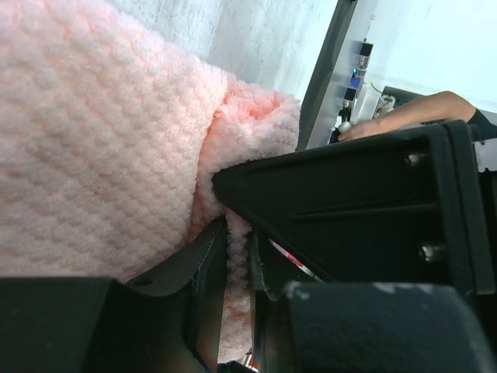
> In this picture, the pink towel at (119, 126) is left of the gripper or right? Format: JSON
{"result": "left"}
